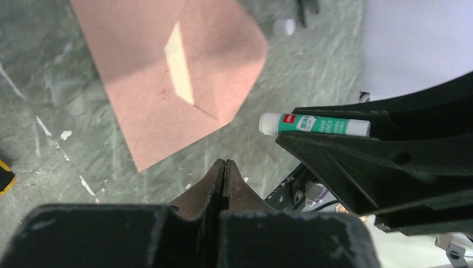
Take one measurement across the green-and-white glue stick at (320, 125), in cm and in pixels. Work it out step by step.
Physical size ~ 7.6 cm
Endpoints: (259, 123), (369, 128)
Apparent size = sqrt((369 - 259)**2 + (128 - 123)**2) = 110 px
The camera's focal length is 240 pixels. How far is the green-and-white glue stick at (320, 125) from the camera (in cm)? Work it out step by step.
Depth = focal length * physical size / apparent size = 240 * 7.6 / 110 = 16.6 cm
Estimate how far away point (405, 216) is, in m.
0.151
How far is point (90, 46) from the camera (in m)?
0.183
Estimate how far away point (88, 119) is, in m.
0.196
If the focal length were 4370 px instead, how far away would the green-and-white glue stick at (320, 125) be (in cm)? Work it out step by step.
Depth = focal length * physical size / apparent size = 4370 * 7.6 / 110 = 301.9 cm
